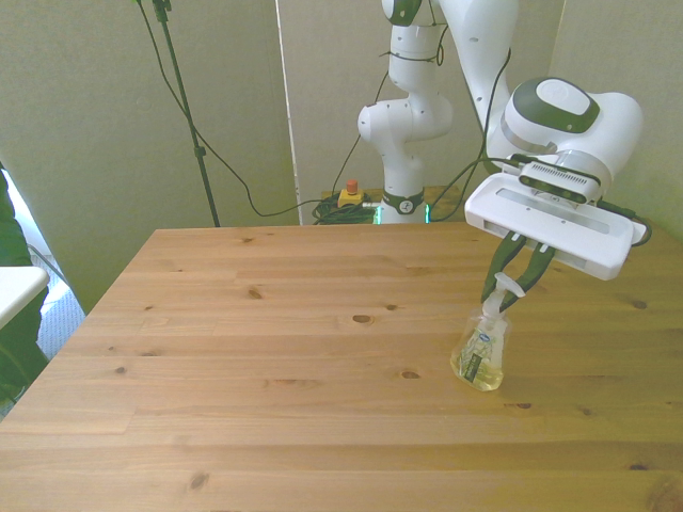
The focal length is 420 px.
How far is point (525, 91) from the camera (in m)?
0.558
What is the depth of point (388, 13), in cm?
80.3
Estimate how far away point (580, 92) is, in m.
0.542
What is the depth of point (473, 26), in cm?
64.9
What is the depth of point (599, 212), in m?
0.504
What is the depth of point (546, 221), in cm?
52.0
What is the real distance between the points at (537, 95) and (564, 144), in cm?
7.3
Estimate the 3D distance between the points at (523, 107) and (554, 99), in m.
0.037
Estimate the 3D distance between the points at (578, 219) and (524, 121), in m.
0.149
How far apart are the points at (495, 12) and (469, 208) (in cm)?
31.8
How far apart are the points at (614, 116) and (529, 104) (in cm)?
10.8
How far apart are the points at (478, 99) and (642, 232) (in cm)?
34.0
